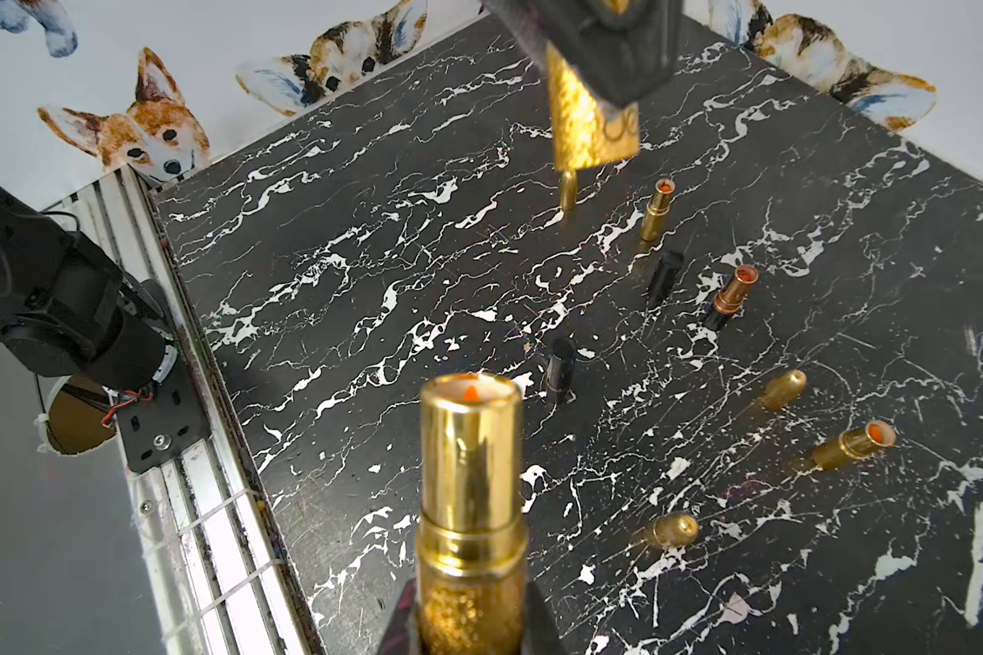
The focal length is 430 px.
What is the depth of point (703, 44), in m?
0.55
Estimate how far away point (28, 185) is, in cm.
52.5
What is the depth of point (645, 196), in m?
0.45
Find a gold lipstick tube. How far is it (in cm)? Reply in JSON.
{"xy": [472, 535], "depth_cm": 6.6}
